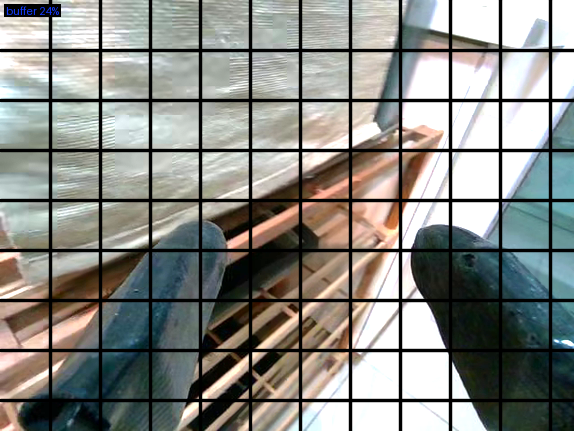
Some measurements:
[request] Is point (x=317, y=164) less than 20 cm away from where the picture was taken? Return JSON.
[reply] {"estimate": false}
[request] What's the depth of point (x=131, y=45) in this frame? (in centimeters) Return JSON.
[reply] {"estimate_cm": 15.4}
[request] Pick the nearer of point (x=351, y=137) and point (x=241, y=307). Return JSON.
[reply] {"estimate": "point (x=351, y=137)"}
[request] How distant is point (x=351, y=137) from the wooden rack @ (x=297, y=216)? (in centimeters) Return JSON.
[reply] {"estimate_cm": 10.4}
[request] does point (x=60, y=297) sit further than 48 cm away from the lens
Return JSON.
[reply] {"estimate": false}
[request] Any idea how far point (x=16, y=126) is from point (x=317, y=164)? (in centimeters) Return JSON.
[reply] {"estimate_cm": 21.9}
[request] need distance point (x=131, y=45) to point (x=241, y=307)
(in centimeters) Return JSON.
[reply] {"estimate_cm": 33.6}
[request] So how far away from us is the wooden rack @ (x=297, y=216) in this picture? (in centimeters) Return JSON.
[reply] {"estimate_cm": 30.8}
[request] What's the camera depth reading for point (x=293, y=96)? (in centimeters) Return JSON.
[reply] {"estimate_cm": 25.2}
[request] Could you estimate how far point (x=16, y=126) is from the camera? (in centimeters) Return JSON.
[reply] {"estimate_cm": 14.2}
